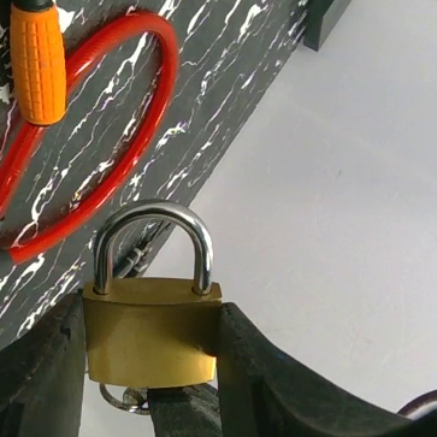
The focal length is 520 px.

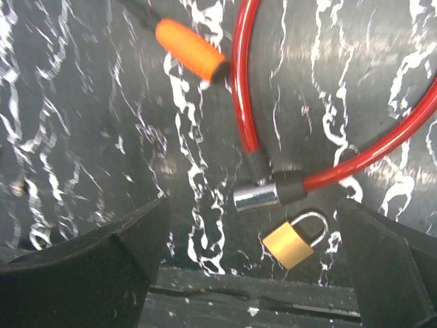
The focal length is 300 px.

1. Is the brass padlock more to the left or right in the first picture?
left
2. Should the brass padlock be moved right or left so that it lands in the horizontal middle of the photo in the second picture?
left
